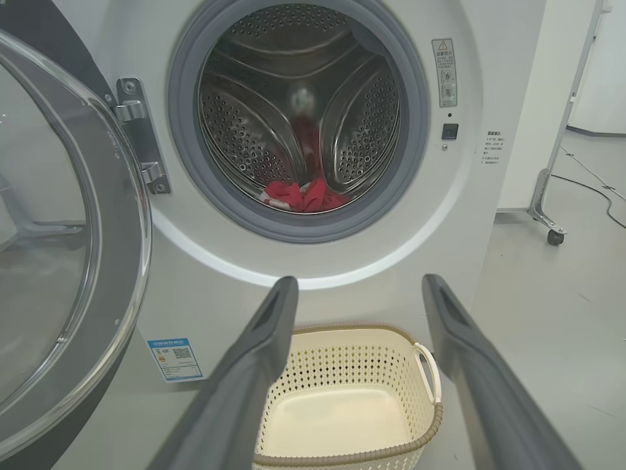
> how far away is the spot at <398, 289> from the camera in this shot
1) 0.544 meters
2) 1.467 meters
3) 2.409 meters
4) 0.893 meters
1)
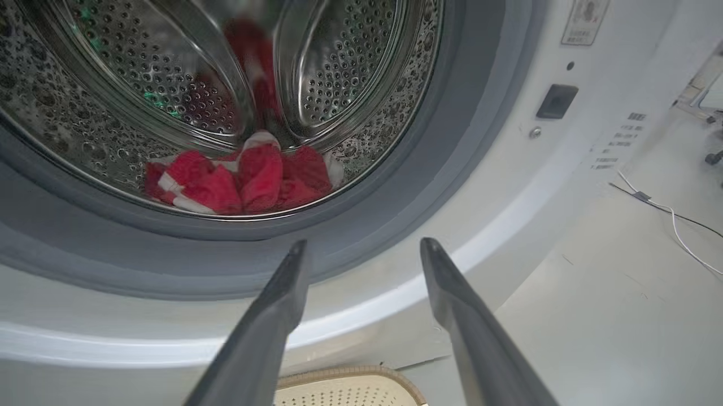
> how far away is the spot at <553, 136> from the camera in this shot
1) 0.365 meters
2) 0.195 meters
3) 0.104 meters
2)
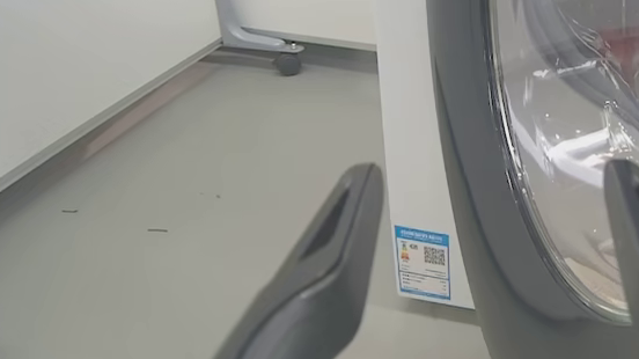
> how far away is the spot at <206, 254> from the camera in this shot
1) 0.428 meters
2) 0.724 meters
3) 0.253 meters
2)
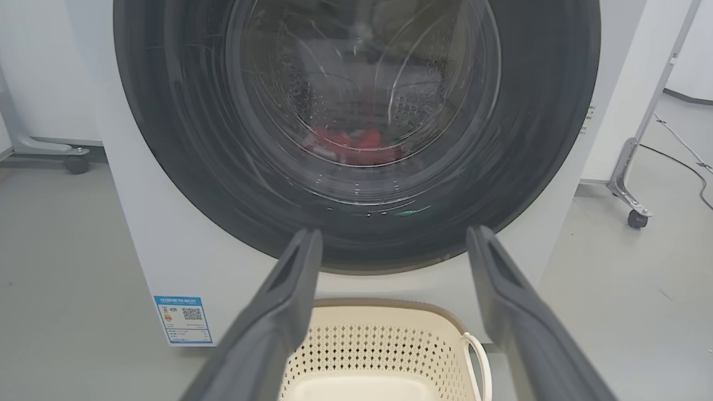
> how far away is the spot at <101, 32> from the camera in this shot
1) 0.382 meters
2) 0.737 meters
1)
